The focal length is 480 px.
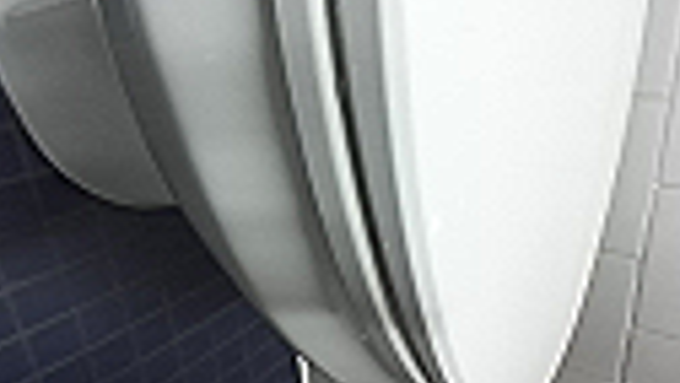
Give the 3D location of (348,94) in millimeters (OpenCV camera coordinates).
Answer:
(3, -31, 157)

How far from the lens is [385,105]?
15.2cm

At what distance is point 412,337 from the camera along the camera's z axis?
0.199 m

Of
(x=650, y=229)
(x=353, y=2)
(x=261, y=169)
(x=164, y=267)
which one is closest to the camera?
(x=353, y=2)

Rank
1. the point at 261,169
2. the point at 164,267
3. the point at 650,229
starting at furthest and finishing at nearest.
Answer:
1. the point at 164,267
2. the point at 650,229
3. the point at 261,169

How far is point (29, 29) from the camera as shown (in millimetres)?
431

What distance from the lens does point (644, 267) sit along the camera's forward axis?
0.450m

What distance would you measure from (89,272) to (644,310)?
0.593 metres

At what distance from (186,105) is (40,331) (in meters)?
0.459

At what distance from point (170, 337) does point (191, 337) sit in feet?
0.110

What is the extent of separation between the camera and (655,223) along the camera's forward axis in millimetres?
437

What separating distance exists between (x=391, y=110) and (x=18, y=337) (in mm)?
519

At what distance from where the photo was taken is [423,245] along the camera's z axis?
178mm

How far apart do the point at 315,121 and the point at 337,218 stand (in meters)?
0.036

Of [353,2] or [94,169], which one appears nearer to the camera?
[353,2]

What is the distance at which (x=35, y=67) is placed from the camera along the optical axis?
44.3cm

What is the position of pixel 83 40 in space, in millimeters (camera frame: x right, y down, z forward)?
(-203, -120, 404)

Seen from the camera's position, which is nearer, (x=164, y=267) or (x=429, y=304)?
(x=429, y=304)

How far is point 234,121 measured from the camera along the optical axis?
179 millimetres

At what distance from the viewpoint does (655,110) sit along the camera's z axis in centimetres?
41.8

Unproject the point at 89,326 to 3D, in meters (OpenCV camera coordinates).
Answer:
(-0.285, 0.154, 0.555)

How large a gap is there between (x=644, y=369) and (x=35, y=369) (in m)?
0.637
